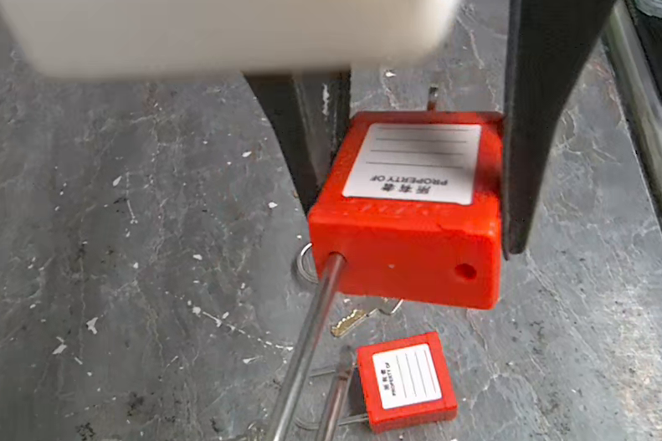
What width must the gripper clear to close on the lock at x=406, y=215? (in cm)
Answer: 3.9
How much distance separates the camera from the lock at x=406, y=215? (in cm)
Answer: 11.7
